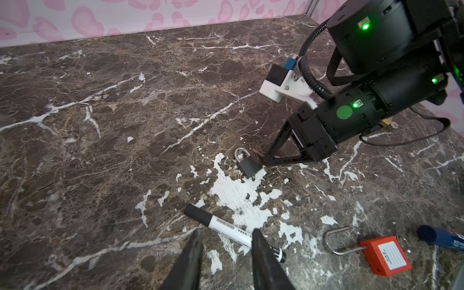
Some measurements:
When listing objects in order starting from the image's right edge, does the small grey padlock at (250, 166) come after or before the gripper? before
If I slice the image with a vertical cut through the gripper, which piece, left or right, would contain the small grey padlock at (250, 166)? right
